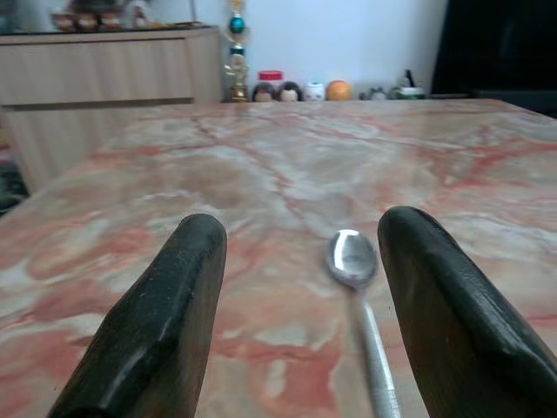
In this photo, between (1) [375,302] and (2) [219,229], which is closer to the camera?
(2) [219,229]

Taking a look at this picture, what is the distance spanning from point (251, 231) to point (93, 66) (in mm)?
843

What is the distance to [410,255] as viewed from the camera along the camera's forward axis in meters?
0.09

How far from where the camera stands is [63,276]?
0.29 meters

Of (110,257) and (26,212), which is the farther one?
(26,212)

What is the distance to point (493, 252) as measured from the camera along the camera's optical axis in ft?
1.00

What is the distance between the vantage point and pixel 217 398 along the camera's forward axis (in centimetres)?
19.6

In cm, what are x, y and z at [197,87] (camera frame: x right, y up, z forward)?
(-23.1, 34.4, 98.5)

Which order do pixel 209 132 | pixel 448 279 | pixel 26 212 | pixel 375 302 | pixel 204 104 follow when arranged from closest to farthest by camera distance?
pixel 448 279
pixel 375 302
pixel 26 212
pixel 209 132
pixel 204 104

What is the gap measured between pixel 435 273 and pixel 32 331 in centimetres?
27.1

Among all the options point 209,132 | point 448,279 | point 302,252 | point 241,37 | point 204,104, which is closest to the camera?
point 448,279

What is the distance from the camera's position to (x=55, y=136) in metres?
1.03

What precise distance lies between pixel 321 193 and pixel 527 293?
0.724 ft

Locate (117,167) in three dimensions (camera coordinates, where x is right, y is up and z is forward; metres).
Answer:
(-0.237, 0.063, 0.515)

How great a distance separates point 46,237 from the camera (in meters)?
0.35

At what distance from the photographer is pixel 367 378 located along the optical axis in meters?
0.20

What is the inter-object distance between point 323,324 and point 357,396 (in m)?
0.05

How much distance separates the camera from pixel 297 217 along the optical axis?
1.209ft

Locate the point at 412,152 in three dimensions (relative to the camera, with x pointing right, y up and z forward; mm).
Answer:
(198, 88, 534)

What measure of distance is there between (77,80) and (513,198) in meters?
1.03

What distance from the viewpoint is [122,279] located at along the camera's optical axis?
0.943 feet

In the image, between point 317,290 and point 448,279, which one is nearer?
point 448,279
